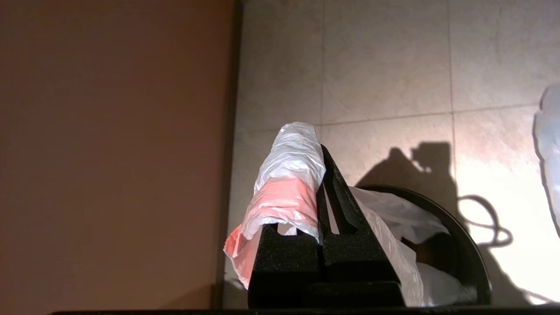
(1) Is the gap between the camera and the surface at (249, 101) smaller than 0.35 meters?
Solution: No
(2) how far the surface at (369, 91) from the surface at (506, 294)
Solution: Around 0.476 meters, point to point.
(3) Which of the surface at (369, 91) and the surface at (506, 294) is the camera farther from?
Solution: My answer is the surface at (369, 91).
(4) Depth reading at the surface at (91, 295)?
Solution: Close to 0.542 meters.
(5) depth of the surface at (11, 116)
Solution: Somewhere near 0.440 meters.
